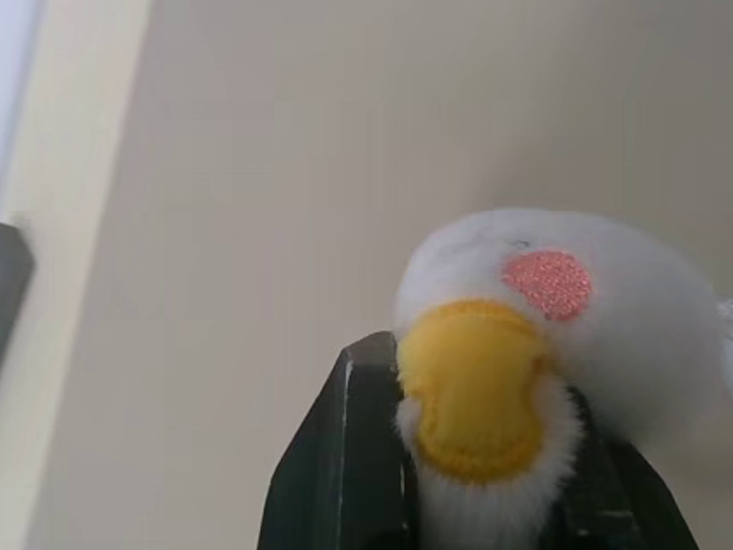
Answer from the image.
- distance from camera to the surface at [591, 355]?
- 2.7 inches
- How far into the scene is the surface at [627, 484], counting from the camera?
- 2.5 inches
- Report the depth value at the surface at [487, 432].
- 2.4 inches
